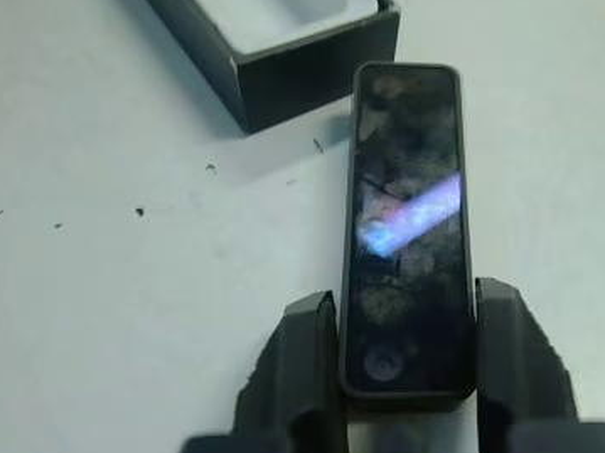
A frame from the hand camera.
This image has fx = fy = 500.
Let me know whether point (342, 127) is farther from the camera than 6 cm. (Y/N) Y.
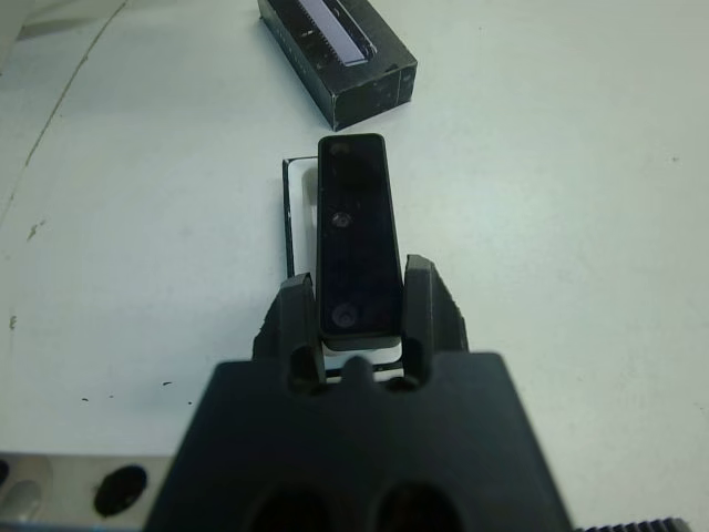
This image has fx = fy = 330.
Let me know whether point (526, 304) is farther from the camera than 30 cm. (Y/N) N.
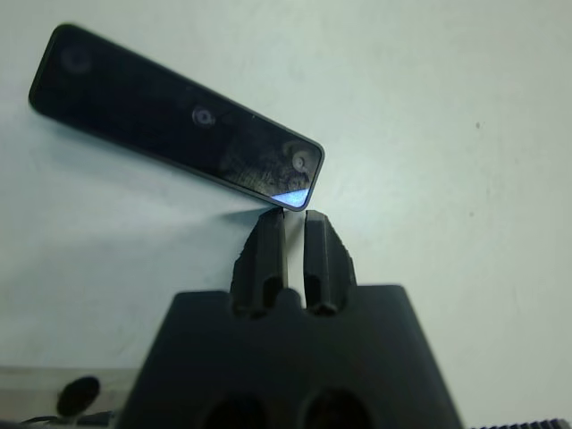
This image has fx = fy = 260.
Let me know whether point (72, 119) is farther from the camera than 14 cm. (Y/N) N.
